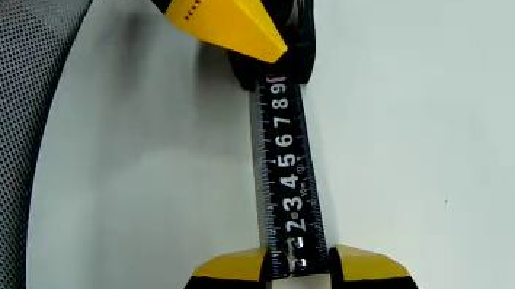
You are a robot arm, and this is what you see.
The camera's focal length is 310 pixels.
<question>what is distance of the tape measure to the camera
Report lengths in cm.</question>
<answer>12.2</answer>
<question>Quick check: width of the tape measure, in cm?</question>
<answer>2.4</answer>
